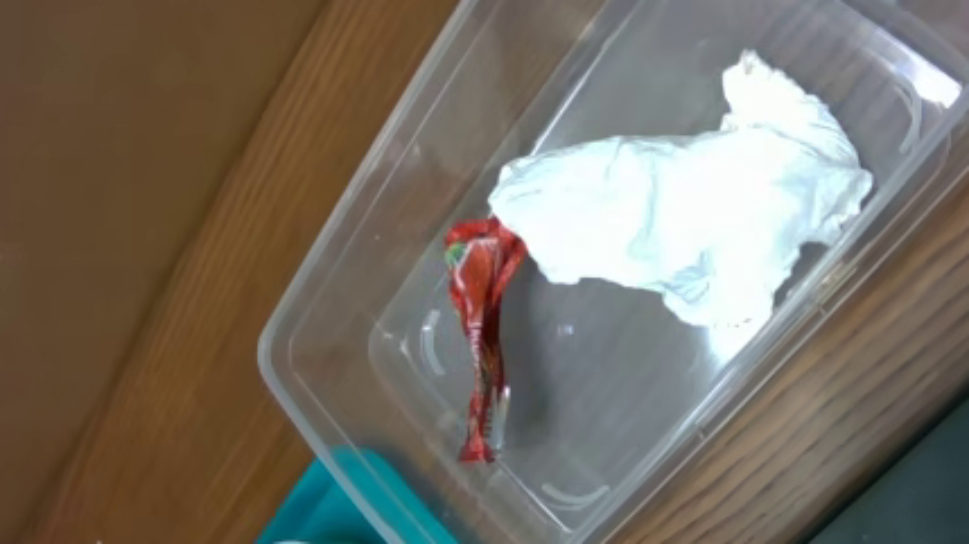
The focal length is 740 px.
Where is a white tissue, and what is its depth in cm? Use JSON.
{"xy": [678, 217], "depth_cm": 33.7}
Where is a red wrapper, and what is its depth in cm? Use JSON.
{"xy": [482, 244], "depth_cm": 39.8}
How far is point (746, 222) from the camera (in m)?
0.321
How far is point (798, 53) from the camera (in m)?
0.345
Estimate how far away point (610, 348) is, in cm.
39.4
